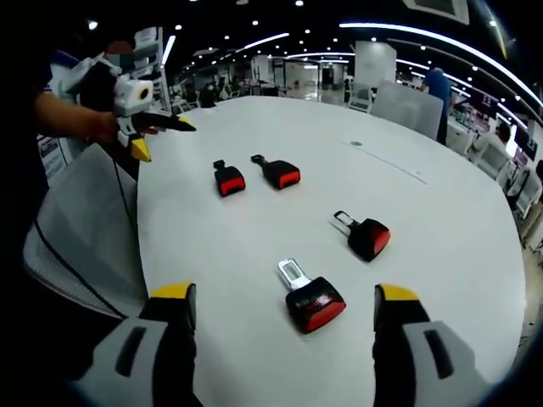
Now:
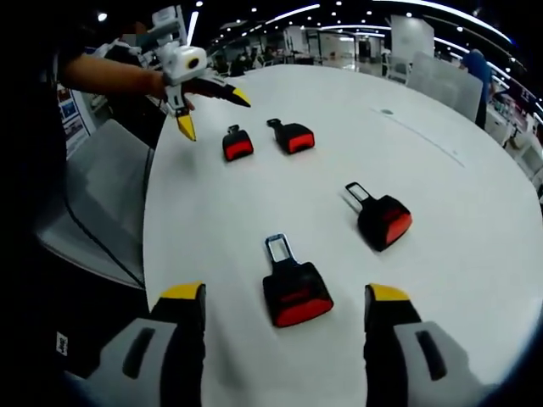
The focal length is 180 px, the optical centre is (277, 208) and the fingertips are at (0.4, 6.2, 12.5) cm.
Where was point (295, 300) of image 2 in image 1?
[316, 308]
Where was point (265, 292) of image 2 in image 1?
[289, 307]
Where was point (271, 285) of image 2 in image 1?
[292, 299]
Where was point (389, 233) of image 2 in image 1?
[375, 246]
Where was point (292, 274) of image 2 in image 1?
[308, 288]
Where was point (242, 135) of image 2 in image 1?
[232, 171]
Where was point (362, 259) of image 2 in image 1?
[355, 269]
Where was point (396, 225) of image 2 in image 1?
[380, 239]
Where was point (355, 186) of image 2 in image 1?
[342, 214]
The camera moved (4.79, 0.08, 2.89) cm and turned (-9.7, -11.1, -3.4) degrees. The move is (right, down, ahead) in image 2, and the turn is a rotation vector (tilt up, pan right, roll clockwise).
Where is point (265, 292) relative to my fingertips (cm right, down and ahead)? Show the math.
In image 1: (289, 307)
Lens distortion: large, but it has little effect on this depth
Corrected for the turn = (289, 307) rotated by (9.7, 11.1, 3.4) degrees = (318, 274)
Parallax in x = 318 − 265 = 53 px
Pixels from centre = 318 − 277 = 41 px
Depth = (focal length × move right − pixels from centre × move ahead) ÷ parallax = (180 × 4.79 − 41 × 2.89) ÷ 53 = (862.2 − 118.49) ÷ 53 = 743.71 ÷ 53 = 14.0 cm
Right of the camera ≈ -1.0 cm
Down from the camera ≈ 7.2 cm
From the fingertips = (right, down, depth) − fingertips = (-1.0, 7.2, 14.0) − (0.4, 6.2, 12.5) = (-1.4, 1.0, 1.5) cm
If I closed now, would that point be between the fingertips? maybe
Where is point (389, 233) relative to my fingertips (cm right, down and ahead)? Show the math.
In image 1: (375, 246)
Lens distortion: large, but it has little effect on this depth
Corrected for the turn = (375, 246) rotated by (9.7, 11.1, 3.4) degrees = (421, 225)
Parallax in x = 421 − 389 = 32 px
Pixels from centre = 421 − 277 = 144 px
Depth = (focal length × move right − pixels from centre × move ahead) ÷ parallax = (180 × 4.79 − 144 × 2.89) ÷ 32 = (862.2 − 416.16) ÷ 32 = 446.04 ÷ 32 = 13.9 cm
Right of the camera ≈ 10.2 cm
Down from the camera ≈ 2.3 cm
From the fingertips = (right, down, depth) − fingertips = (10.2, 2.3, 13.9) − (0.4, 6.2, 12.5) = (9.8, -3.9, 1.4) cm
If I closed now, would that point be between the fingertips? no
